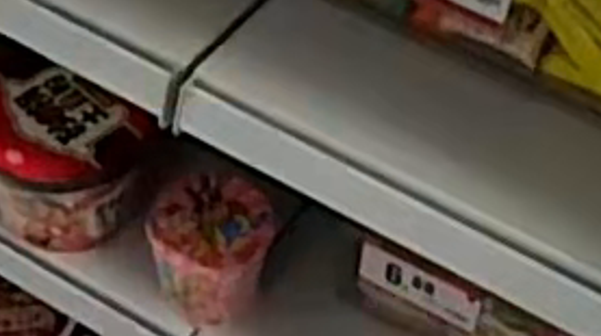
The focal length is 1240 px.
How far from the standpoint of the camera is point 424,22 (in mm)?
770

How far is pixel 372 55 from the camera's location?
2.600 ft

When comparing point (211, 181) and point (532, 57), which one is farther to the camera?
point (211, 181)

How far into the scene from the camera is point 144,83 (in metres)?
0.754

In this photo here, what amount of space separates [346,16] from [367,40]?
0.021 metres

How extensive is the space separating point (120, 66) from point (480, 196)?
23.4cm

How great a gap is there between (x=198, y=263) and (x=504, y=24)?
0.304m

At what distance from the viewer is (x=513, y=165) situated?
77.1cm

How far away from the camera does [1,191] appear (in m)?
1.008

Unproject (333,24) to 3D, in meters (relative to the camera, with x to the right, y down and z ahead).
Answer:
(0.021, -0.091, 0.797)

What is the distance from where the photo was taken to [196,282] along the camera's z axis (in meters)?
0.934

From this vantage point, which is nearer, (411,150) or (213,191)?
(411,150)

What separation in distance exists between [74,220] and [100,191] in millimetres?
31

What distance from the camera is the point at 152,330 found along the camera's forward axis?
1.010m

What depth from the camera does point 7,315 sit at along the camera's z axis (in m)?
1.205

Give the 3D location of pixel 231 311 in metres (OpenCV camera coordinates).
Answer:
(-0.055, 0.113, 0.971)

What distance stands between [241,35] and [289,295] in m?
0.282

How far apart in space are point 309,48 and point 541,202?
17.4cm

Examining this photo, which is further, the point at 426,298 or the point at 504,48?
the point at 426,298

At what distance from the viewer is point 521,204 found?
0.757m

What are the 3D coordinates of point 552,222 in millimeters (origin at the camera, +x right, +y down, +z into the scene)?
(153, 33, 753)
